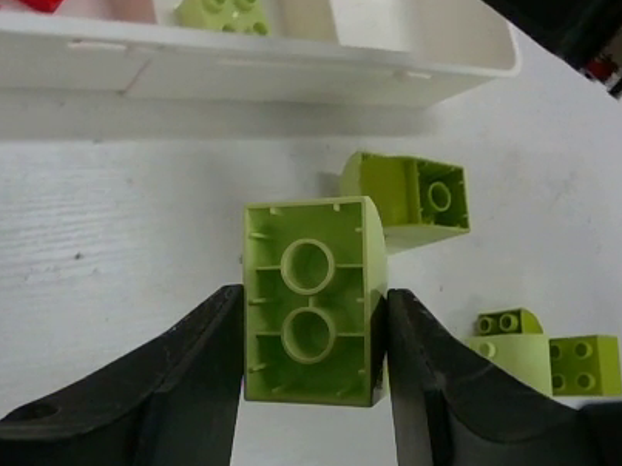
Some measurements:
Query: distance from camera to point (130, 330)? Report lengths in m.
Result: 0.243
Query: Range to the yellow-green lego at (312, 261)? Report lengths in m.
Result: 0.152
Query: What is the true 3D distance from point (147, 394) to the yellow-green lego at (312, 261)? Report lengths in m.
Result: 0.074
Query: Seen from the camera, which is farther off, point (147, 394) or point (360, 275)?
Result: point (360, 275)
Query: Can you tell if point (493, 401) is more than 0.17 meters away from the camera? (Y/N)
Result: N
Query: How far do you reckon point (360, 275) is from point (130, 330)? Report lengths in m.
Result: 0.131
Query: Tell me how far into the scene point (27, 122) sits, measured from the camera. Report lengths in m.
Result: 0.239
